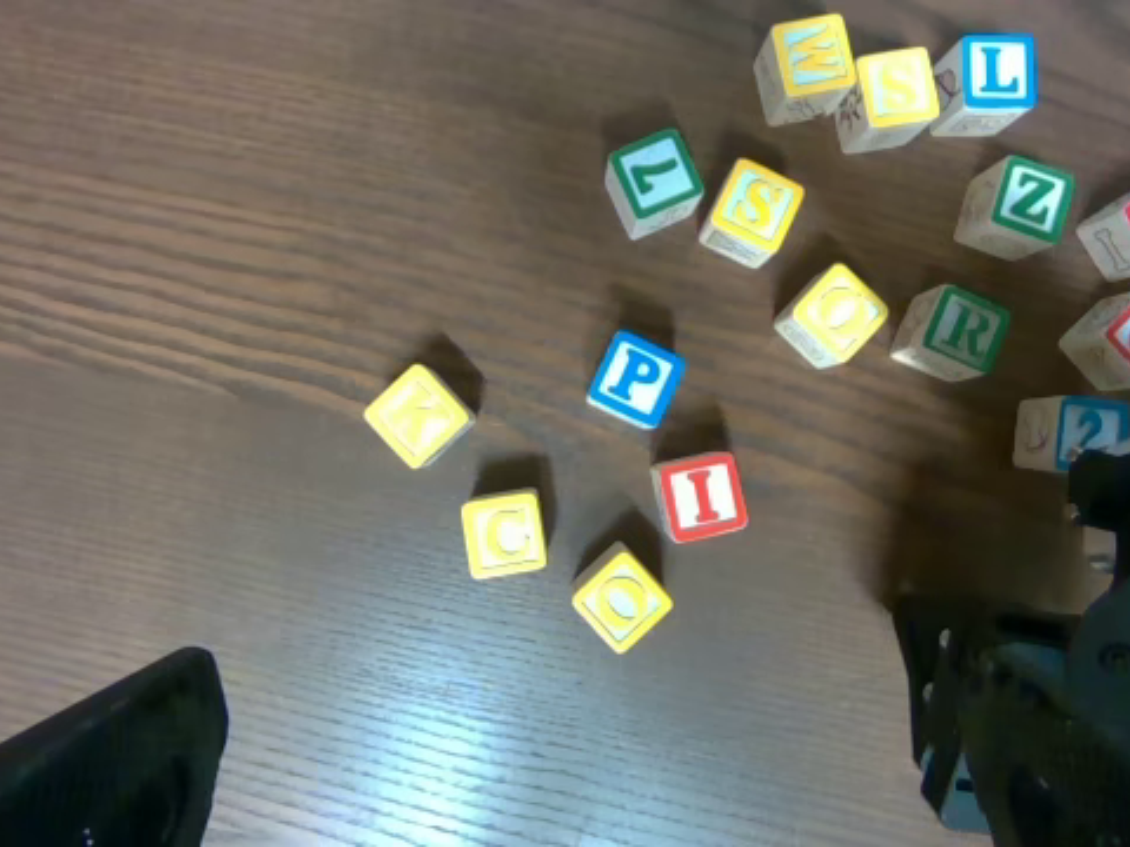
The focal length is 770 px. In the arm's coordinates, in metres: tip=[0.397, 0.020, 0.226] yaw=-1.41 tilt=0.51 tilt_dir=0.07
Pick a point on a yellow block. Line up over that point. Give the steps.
Yellow block: pixel (500, 518)
Going straight down, the gripper lands at: (554, 531)
Error right in the picture ≈ -0.022 m
Error up in the picture ≈ 0.007 m
Picture right, in the arm's axes = (cos(yaw), sin(yaw)) = (cos(-1.41), sin(-1.41)) = (0.160, -0.987)
Picture up, in the arm's axes = (-sin(yaw), cos(yaw)) = (0.987, 0.160)
Move = error right × picture right + error up × picture up = -0.022 × (0.160, -0.987) + 0.007 × (0.987, 0.160) = (0.003, 0.023) m
Target = tip + move = (0.397, 0.020) + (0.003, 0.023) = (0.400, 0.043) m
Length of the move = √(0.003² + 0.023²) = 0.023 m
Lined up before moving (within 0.02 m)? 0.023 ≥ 0.02, so no
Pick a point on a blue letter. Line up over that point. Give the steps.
Blue letter: pixel (641, 368)
Going straight down, the gripper lands at: (554, 531)
Error right in the picture ≈ 0.032 m
Error up in the picture ≈ 0.066 m
Picture right, in the arm's axes = (cos(yaw), sin(yaw)) = (cos(-1.41), sin(-1.41)) = (0.160, -0.987)
Picture up, in the arm's axes = (-sin(yaw), cos(yaw)) = (0.987, 0.160)
Move = error right × picture right + error up × picture up = 0.032 × (0.160, -0.987) + 0.066 × (0.987, 0.160) = (0.070, -0.021) m
Target = tip + move = (0.397, 0.020) + (0.070, -0.021) = (0.467, -0.001) m
Length of the move = √(0.070² + (-0.021)²) = 0.073 m
Lined up before moving (within 0.02 m)? 0.073 ≥ 0.02, so no
